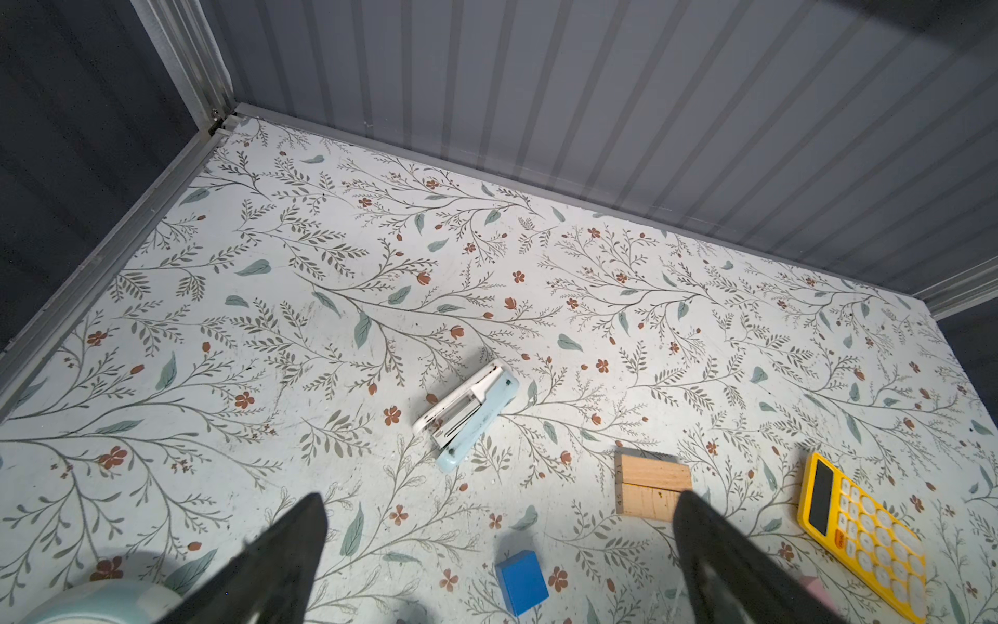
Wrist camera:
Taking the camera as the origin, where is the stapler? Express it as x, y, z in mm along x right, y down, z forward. [-34, 88, 323]
